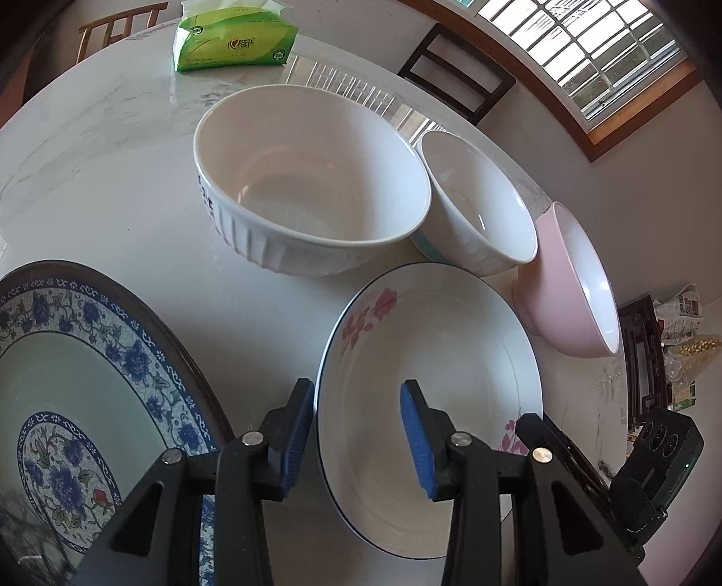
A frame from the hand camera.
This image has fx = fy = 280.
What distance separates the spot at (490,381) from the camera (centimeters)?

Approximately 17.0 centimeters.

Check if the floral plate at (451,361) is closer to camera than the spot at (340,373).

no

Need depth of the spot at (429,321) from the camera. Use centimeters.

Around 16.2 centimeters.

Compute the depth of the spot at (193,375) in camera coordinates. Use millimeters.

80 millimeters.

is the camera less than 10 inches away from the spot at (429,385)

yes

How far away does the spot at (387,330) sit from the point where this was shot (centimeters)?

Somewhere near 14.7 centimeters.

